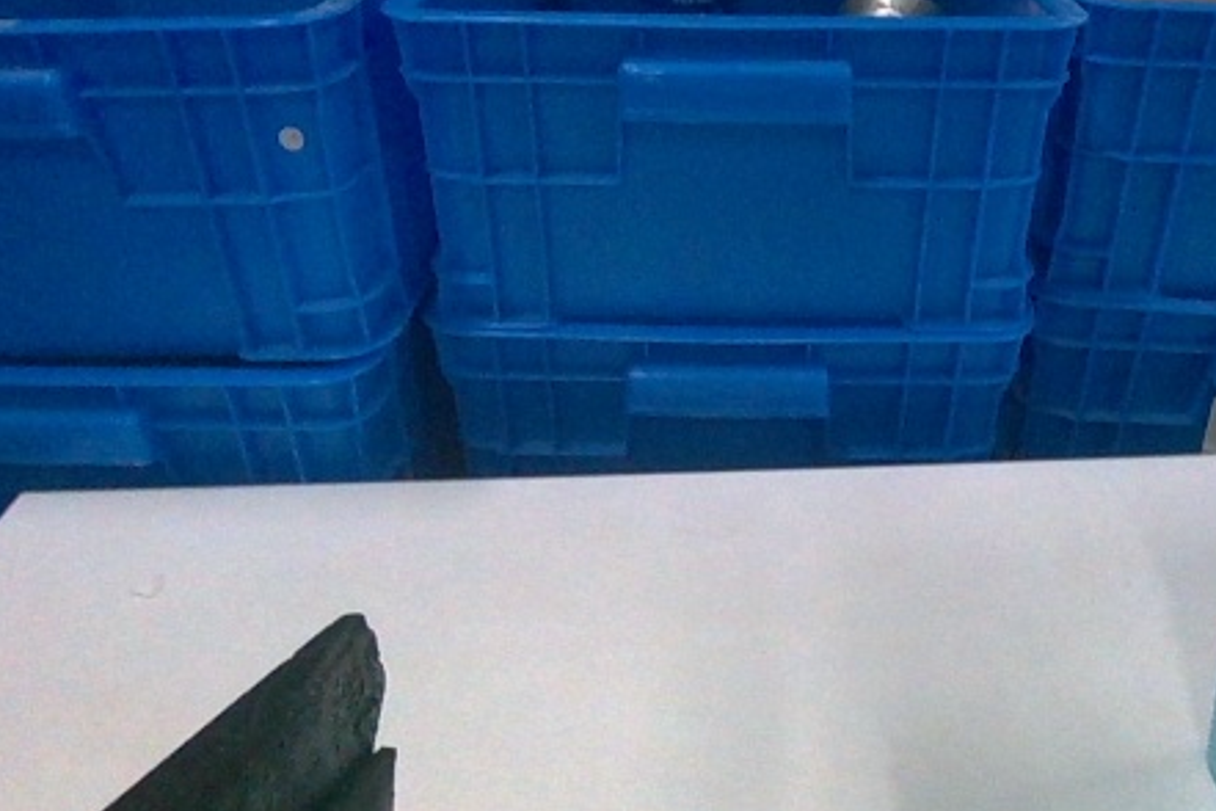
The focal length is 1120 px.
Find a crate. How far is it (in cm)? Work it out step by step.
Location: (767, 164)
Opposite edges: (423, 107), (1049, 107)
Span in pixels = 1049 - 423 = 626 px
Real span ≈ 28.9 cm
Depth = focal length * real span / span in pixels = 1120 * 28.9 / 626 = 51.7 cm
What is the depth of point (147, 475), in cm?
55.5
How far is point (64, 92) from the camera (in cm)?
44.9
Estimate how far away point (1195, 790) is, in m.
0.392
